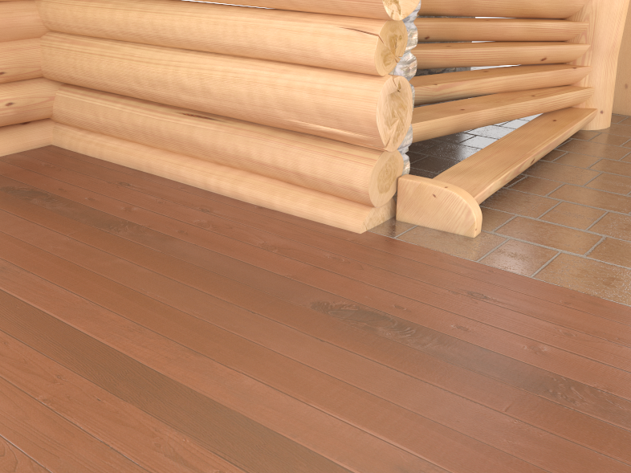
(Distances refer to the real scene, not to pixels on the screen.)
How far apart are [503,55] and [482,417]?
4.18 meters

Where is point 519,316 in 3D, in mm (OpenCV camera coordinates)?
(924, 361, 3209)

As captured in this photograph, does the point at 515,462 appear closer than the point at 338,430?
Yes

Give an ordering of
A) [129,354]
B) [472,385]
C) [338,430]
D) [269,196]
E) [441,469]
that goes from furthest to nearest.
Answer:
[269,196]
[129,354]
[472,385]
[338,430]
[441,469]

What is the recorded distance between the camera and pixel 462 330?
3086 mm

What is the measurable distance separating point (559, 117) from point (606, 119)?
0.75 metres

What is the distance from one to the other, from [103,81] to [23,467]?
3.54 meters

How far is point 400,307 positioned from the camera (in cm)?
327

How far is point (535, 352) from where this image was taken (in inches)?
115

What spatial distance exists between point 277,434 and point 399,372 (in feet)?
1.97

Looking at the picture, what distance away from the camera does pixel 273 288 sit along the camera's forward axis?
3.45m

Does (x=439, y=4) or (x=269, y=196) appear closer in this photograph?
(x=269, y=196)

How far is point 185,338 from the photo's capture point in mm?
3016

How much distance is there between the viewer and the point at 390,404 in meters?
2.59

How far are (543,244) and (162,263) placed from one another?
82.6 inches

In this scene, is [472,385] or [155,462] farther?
[472,385]

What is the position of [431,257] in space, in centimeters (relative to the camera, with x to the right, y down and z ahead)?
(62, 11, 380)

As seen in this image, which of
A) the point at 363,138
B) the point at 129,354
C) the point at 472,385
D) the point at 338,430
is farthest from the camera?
the point at 363,138

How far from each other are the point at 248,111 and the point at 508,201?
5.82 ft

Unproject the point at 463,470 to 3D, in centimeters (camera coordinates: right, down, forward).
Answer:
(48, 75, 226)

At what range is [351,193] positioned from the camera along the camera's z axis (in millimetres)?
4113

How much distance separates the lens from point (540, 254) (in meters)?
3.84

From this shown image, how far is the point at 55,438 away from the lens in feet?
7.90
